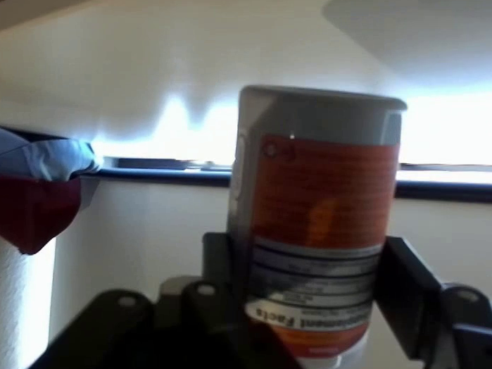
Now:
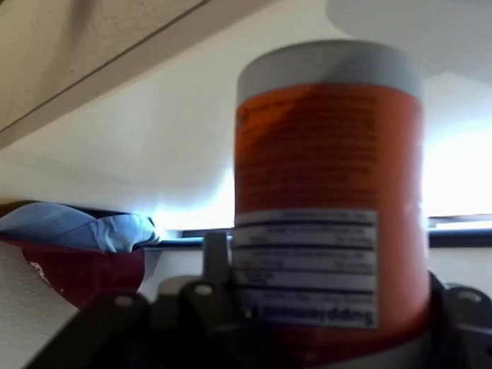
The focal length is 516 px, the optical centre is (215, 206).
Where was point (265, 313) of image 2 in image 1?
moved
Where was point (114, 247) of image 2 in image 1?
[49, 175]
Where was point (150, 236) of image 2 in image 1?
[89, 164]
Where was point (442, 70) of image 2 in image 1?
out of view
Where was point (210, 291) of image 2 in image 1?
on the gripper
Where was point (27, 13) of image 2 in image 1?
out of view
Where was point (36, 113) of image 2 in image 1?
out of view
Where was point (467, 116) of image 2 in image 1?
out of view
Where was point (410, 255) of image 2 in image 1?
moved
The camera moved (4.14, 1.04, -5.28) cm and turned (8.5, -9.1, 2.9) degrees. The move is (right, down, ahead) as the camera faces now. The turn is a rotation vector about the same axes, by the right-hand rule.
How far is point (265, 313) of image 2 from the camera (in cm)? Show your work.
Match in image 1: it moved, so can't triangulate
Depth by eye ≈ 12.1 cm
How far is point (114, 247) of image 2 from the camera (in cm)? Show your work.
Match in image 1: (49, 175)
Lens distortion: small
Corrected for the turn = (49, 175) rotated by (-8.5, 9.1, -2.9) degrees = (136, 258)
Disparity in x = 136 - 114 = 22 px
Pixels from centre = 136 - 215 = -79 px
Depth = (focal length × move right - pixels from centre × move ahead) / disparity = (516 × 4.14 - (-79) × (-5.28)) / 22 = (2136.24 - 417.12) / 22 = 1719.12 / 22 = 78.1 cm
